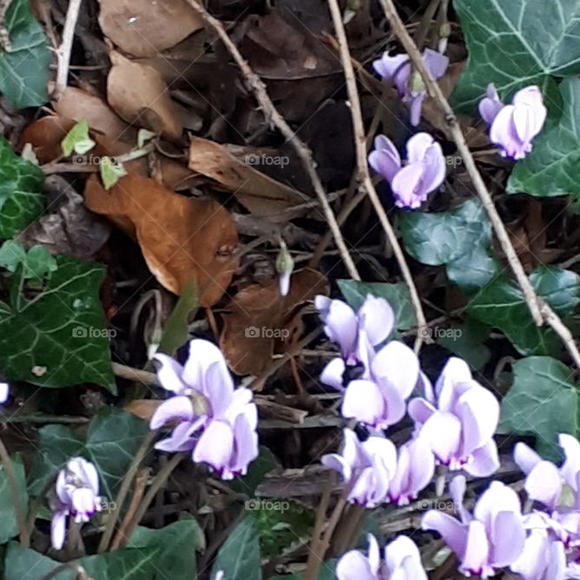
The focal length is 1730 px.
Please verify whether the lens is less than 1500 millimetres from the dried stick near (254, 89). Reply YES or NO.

YES

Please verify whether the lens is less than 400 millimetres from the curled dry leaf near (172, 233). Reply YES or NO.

NO

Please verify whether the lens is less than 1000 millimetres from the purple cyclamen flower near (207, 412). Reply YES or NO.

YES

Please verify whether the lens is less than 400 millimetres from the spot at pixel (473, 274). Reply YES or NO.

NO

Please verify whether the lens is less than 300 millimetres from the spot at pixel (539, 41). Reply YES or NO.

NO

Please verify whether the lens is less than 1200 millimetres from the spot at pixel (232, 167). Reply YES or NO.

YES

